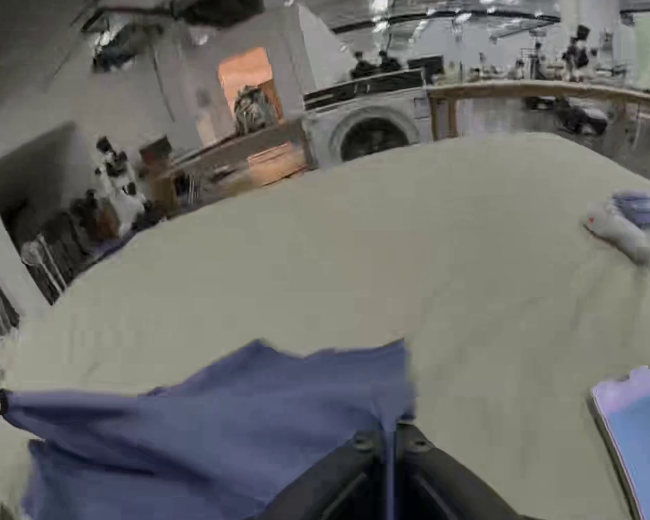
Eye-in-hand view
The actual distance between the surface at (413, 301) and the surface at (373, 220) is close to 0.245 m.
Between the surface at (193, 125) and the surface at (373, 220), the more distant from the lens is the surface at (193, 125).
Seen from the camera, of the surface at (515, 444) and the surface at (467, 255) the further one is the surface at (467, 255).
